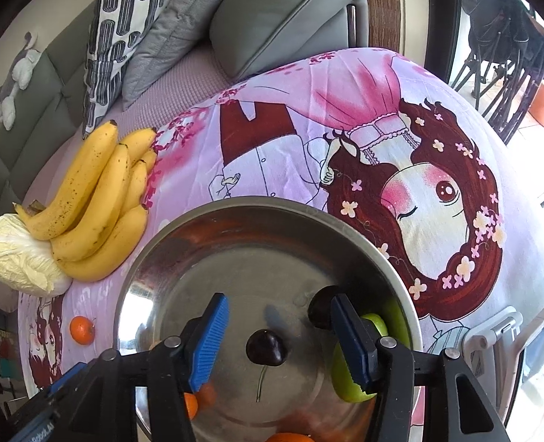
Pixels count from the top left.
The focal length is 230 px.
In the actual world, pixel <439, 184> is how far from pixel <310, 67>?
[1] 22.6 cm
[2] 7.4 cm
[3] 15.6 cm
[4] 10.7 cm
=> [1]
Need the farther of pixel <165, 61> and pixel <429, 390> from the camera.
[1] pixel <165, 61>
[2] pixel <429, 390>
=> [1]
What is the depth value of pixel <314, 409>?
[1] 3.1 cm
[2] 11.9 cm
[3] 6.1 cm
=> [2]
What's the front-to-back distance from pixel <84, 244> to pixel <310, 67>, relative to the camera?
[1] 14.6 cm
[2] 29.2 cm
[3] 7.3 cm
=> [3]
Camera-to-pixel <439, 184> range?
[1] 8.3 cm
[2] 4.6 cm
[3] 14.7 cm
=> [3]
